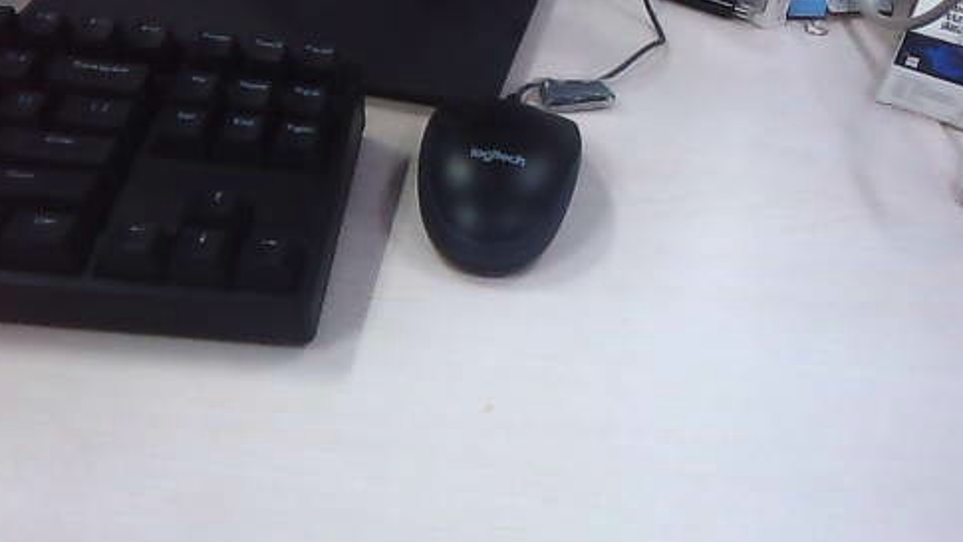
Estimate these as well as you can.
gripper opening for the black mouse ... 5.6 cm.
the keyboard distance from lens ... 28.7 cm.
